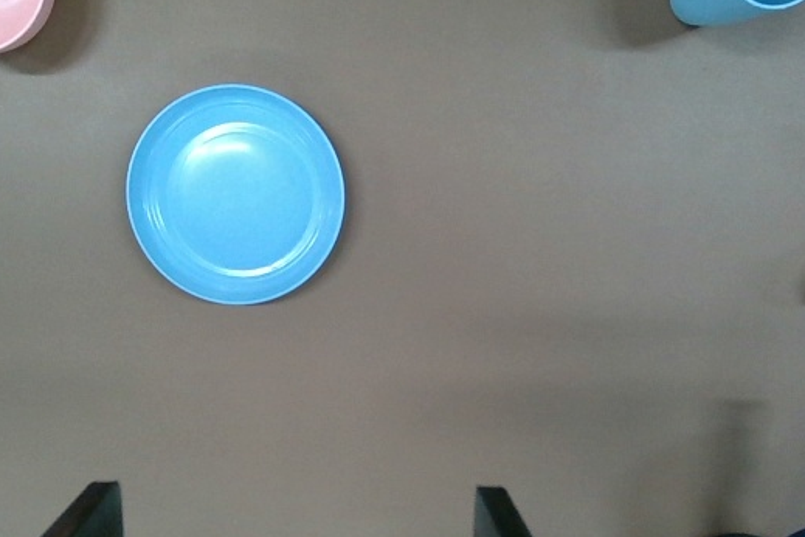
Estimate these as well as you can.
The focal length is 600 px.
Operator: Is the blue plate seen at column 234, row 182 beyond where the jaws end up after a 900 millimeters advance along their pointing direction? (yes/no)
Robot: No.
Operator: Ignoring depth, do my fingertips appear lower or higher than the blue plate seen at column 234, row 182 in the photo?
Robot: Lower.
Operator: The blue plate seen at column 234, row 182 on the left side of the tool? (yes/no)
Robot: Yes.
